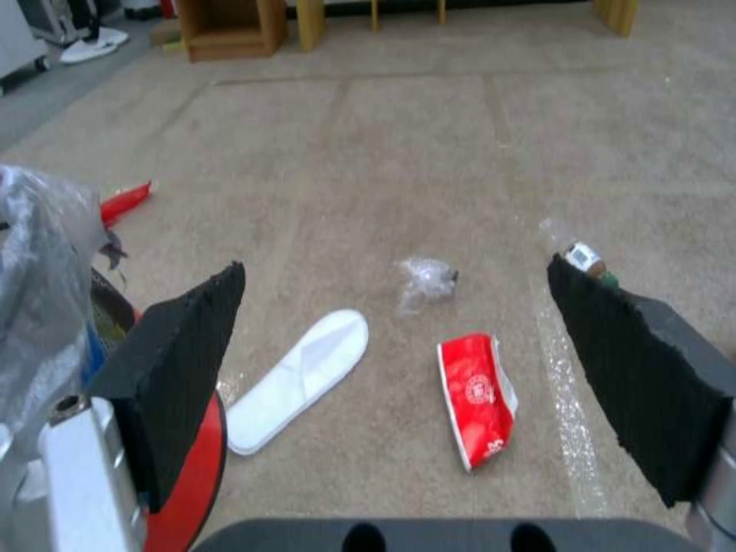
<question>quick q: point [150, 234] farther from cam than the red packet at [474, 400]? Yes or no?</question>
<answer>yes</answer>
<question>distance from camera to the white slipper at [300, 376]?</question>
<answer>Close to 0.626 meters.</answer>
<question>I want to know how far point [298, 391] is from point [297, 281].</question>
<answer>0.218 meters</answer>
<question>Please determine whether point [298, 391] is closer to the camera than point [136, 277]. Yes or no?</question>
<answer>yes</answer>
